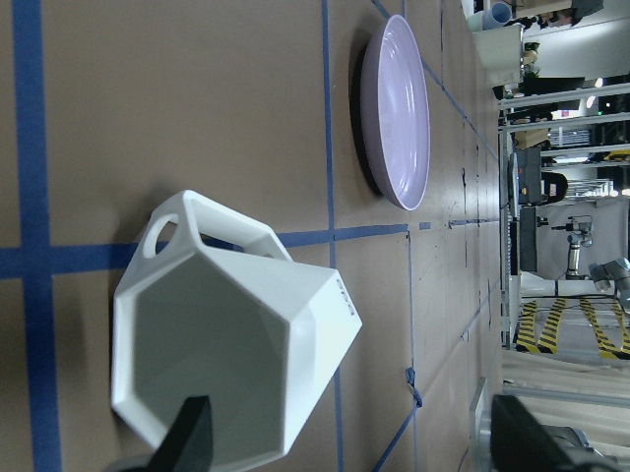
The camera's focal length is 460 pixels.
- In the wrist camera image, what side-to-side and up-down translation aligns the tool tip with the pale lavender plate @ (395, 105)? Use cm.
= right by 7.4 and up by 16.8
- Find the depth of the pale lavender plate. Use cm. Digits only.
= 51.0
